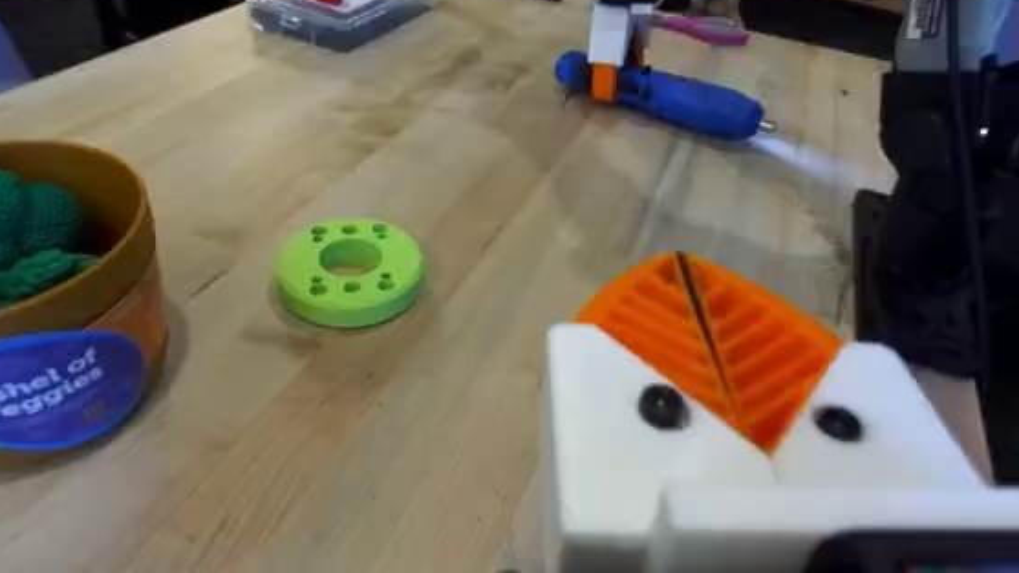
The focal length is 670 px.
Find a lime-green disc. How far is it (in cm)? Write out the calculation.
Location: (352, 259)
Edge pixels: (277, 272), (421, 272)
Size in pixels = 421 - 277 = 144 px
Real size ≈ 8.4 cm
Depth = focal length × real size / size in pixels = 670 × 8.4 / 144 = 39.1 cm
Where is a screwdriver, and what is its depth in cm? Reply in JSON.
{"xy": [710, 108], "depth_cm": 61.3}
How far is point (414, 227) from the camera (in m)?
0.473
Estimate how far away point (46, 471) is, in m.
0.300
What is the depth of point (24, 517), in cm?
28.2
